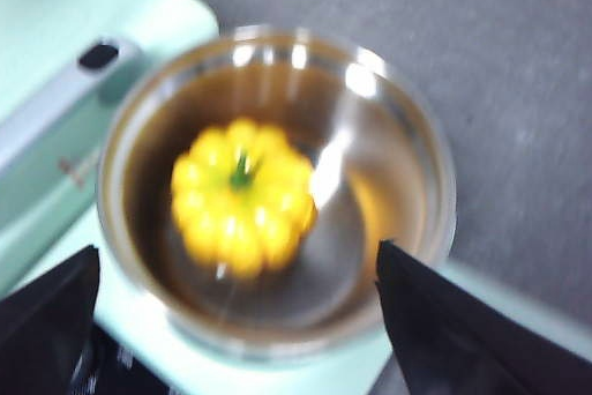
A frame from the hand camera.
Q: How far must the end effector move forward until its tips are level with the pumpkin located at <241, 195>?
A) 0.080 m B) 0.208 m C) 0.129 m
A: C)
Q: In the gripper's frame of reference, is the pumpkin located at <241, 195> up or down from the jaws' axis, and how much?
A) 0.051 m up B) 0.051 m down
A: B)
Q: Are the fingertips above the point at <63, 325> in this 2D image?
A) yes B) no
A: A)
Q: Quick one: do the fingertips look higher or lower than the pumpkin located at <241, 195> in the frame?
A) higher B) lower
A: B)
